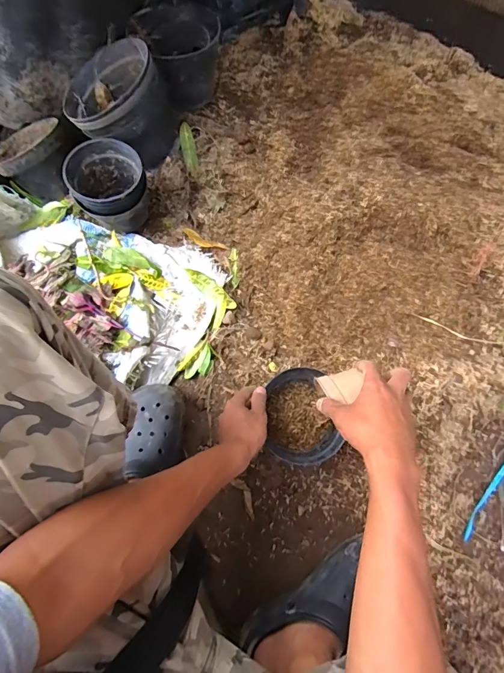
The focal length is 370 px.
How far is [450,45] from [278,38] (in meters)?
0.42

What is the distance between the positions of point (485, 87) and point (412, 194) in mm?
520

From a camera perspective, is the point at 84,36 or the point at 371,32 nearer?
the point at 84,36

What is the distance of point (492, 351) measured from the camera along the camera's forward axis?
727 millimetres

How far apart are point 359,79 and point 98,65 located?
560 millimetres

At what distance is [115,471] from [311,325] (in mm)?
441

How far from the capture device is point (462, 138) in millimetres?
839

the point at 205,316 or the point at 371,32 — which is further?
the point at 371,32

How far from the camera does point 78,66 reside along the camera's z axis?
0.68m

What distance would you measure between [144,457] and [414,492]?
14.61 inches

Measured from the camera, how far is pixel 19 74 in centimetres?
65.8

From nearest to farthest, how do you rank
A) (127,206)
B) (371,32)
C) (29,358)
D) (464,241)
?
1. (29,358)
2. (127,206)
3. (464,241)
4. (371,32)

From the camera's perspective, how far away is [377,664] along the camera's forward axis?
0.28 metres

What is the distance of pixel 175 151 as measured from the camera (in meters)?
0.73

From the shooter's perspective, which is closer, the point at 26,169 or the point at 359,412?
the point at 359,412

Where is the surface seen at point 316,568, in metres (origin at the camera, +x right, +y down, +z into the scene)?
(0.102, 0.364, 0.583)

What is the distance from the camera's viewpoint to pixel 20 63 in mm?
643

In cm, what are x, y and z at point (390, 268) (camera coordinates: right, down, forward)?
(25.1, -12.3, 67.5)

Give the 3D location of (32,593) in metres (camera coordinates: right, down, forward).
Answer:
(-0.137, 0.161, 0.232)

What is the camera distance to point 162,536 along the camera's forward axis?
1.076 ft

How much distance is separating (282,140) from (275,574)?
796 millimetres

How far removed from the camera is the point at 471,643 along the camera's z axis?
59.7 cm

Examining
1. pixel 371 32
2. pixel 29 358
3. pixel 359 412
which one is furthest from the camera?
pixel 371 32
